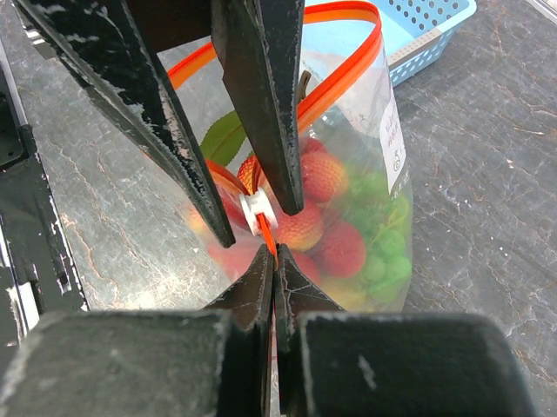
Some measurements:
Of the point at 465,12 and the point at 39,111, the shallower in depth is the point at 465,12.
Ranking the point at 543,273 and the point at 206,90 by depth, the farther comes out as the point at 206,90.
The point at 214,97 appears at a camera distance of 44.5 centimeters.
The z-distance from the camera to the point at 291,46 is 9.2 centimeters.
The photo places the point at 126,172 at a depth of 40.9 centimeters.
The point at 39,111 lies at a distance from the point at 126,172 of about 16.6 centimeters.
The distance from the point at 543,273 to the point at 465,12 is 29.3 centimeters.
